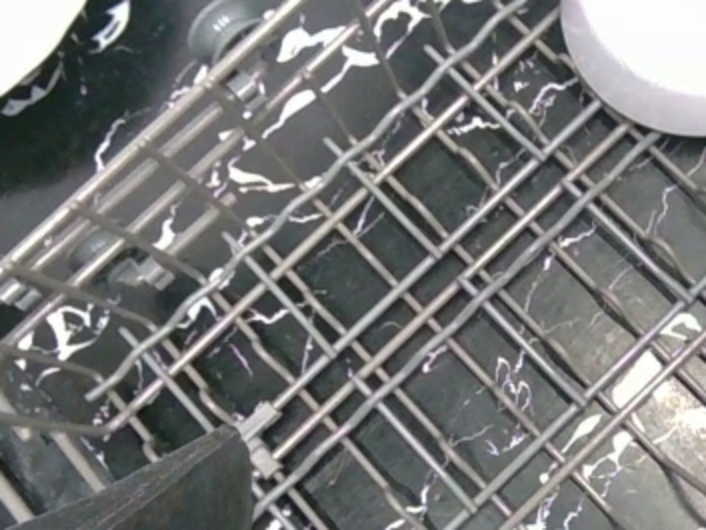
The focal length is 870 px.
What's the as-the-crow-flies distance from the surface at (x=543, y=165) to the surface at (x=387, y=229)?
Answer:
Around 72 millimetres, point to point.
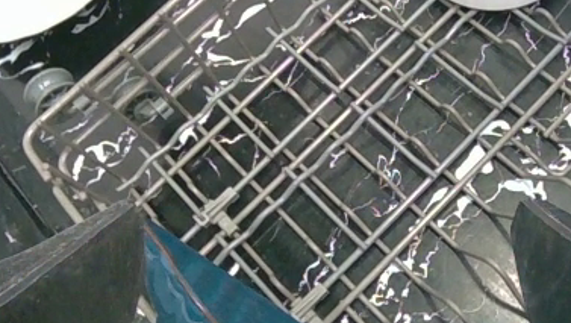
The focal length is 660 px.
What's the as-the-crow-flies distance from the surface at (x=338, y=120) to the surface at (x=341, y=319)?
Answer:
Around 122 millimetres, point to point.
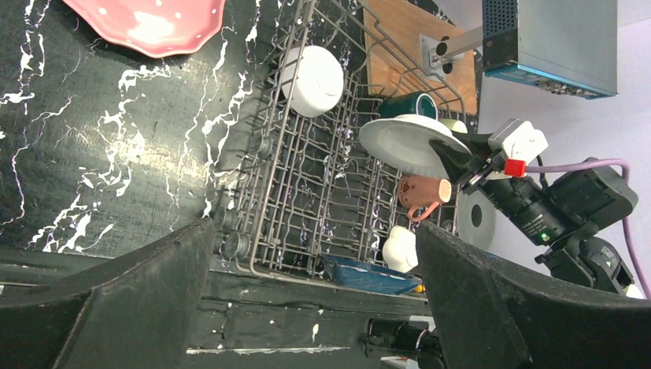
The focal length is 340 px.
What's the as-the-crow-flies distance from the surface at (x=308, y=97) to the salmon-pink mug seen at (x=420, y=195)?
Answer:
Around 311 millimetres, point to point.
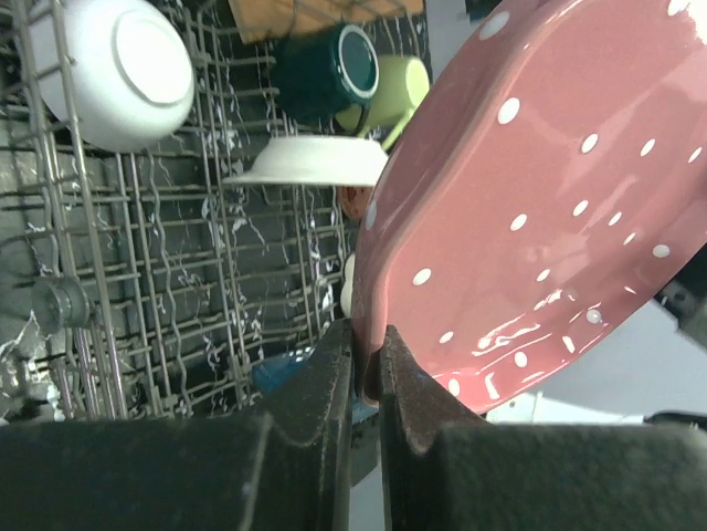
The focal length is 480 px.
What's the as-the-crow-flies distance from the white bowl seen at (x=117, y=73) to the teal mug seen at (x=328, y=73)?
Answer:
Around 210 millimetres, point to point.
